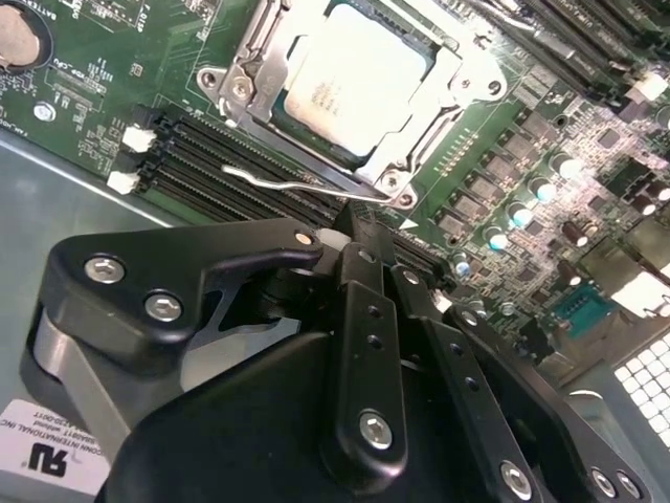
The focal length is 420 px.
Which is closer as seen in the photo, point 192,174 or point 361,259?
point 361,259

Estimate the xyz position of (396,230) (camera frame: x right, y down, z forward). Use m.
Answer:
(0.029, -0.009, 0.192)

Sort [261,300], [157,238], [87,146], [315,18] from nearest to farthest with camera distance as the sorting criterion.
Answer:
[157,238] → [261,300] → [315,18] → [87,146]

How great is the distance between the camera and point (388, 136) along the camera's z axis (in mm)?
162

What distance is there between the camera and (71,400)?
74 mm

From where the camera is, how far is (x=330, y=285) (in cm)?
11.0

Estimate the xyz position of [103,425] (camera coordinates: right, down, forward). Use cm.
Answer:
(-3.6, 2.7, 6.4)

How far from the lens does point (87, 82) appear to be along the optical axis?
0.523 ft

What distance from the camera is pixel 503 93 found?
158 millimetres

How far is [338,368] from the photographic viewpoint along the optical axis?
2.85 inches

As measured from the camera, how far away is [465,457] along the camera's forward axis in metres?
0.068

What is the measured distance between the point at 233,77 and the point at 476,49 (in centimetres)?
8.9

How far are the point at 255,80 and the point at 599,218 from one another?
160 mm

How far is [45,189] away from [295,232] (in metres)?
0.130

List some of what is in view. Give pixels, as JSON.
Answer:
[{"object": "thin wire lever", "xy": [270, 184]}]

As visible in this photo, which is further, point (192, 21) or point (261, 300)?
point (192, 21)

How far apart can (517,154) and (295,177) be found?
0.298ft

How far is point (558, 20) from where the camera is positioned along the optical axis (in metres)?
0.143
